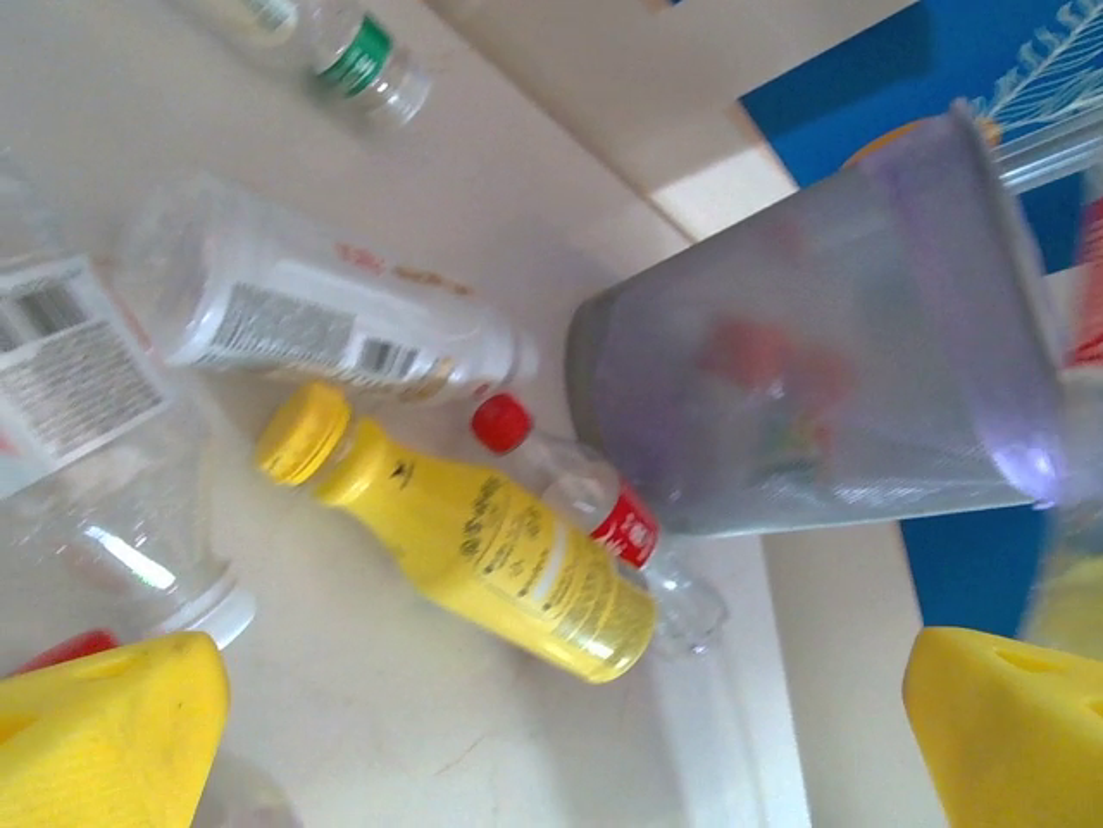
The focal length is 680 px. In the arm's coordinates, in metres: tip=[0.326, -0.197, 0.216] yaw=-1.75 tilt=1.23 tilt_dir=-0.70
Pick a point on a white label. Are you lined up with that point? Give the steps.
White label: pixel (61, 356)
Spot straight below the gripper: (10, 734)
Error right in the image ≈ -0.039 m (as if seen from straight overhead; perspective puts the point's pixel right of the landing spot)
Error up in the image ≈ 0.085 m
Image right, in the arm's axes = (cos(yaw), sin(yaw)) = (cos(-1.75), sin(-1.75)) = (-0.178, -0.984)
Image up, in the arm's axes = (-sin(yaw), cos(yaw)) = (0.984, -0.178)
Move = error right · image right + error up · image up = -0.039 · (-0.178, -0.984) + 0.085 · (0.984, -0.178) = (0.091, 0.023) m
Goal = tip + move = (0.326, -0.197) + (0.091, 0.023) = (0.417, -0.174) m
Distance to move = √(0.091² + 0.023²) = 0.094 m
Lined up (within 0.02 m)? 0.094 ≥ 0.02, so no
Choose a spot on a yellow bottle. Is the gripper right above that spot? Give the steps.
Yellow bottle: pixel (500, 556)
Spot straight below the gripper: (10, 734)
Error right in the image ≈ 0.136 m
Error up in the image ≈ 0.074 m
Image right, in the arm's axes = (cos(yaw), sin(yaw)) = (cos(-1.75), sin(-1.75)) = (-0.178, -0.984)
Image up, in the arm's axes = (-sin(yaw), cos(yaw)) = (0.984, -0.178)
Move = error right · image right + error up · image up = 0.136 · (-0.178, -0.984) + 0.074 · (0.984, -0.178) = (0.049, -0.147) m
Goal = tip + move = (0.326, -0.197) + (0.049, -0.147) = (0.375, -0.344) m
Distance to move = √(0.049² + (-0.147)²) = 0.155 m
Lined up (within 0.02 m)? 0.155 ≥ 0.02, so no
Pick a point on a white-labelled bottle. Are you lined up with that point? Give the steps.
White-labelled bottle: pixel (317, 318)
Spot straight below the gripper: (10, 734)
Error right in the image ≈ 0.031 m
Error up in the image ≈ 0.139 m
Image right, in the arm's axes = (cos(yaw), sin(yaw)) = (cos(-1.75), sin(-1.75)) = (-0.178, -0.984)
Image up, in the arm's axes = (-sin(yaw), cos(yaw)) = (0.984, -0.178)
Move = error right · image right + error up · image up = 0.031 · (-0.178, -0.984) + 0.139 · (0.984, -0.178) = (0.131, -0.055) m
Goal = tip + move = (0.326, -0.197) + (0.131, -0.055) = (0.457, -0.252) m
Distance to move = √(0.131² + (-0.055)²) = 0.142 m
Lined up (within 0.02 m)? 0.142 ≥ 0.02, so no
